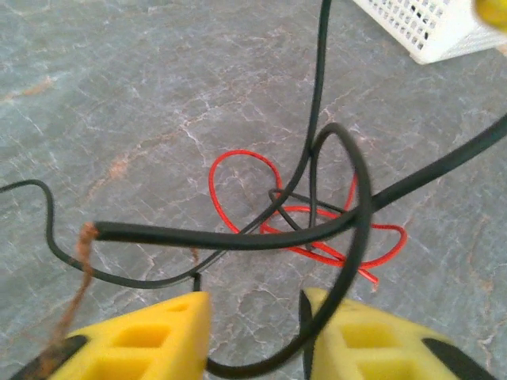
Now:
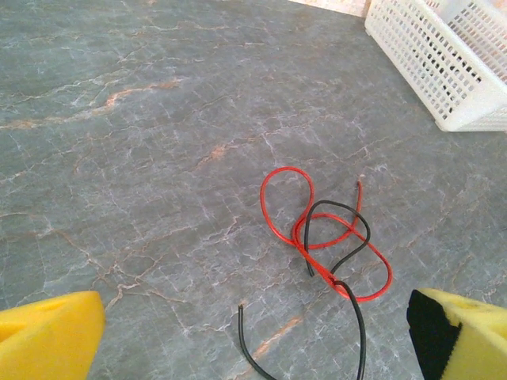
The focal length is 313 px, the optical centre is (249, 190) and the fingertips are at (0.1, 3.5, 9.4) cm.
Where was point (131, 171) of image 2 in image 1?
out of view
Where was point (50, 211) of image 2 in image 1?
out of view
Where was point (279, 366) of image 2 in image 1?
out of view
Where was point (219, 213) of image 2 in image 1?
[126, 258]
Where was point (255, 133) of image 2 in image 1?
[171, 126]
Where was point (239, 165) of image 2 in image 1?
[152, 178]
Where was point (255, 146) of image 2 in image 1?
[173, 144]
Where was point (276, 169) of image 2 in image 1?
[207, 169]
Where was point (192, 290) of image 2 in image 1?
out of view
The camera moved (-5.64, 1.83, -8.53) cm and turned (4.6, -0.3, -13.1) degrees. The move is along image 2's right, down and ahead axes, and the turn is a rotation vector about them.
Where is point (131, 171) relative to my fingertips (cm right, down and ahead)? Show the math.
In image 1: out of view, so can't triangulate
Depth ≈ 26.5 cm
Right of the camera = (x - centre x) × depth / focal length = (131 - 249) × 26.5 / 313 = -10.0 cm
Down from the camera = (y - centre y) × depth / focal length = (171 - 190) × 26.5 / 313 = -1.6 cm
From the fingertips = (right, down, depth) - fingertips = (-10.0, -1.6, 26.5) - (0.1, 3.5, 9.4) = (-10.1, -5.1, 17.1) cm
Would closing now pinch that exact spot? no
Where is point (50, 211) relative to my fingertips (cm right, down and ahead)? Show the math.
In image 1: out of view, so can't triangulate
Depth ≈ 22.5 cm
Right of the camera ≈ -14.5 cm
Down from the camera ≈ 1.5 cm
From the fingertips = (right, down, depth) - fingertips = (-14.5, 1.5, 22.5) - (0.1, 3.5, 9.4) = (-14.6, -2.0, 13.1) cm
Would closing now pinch that exact spot? no
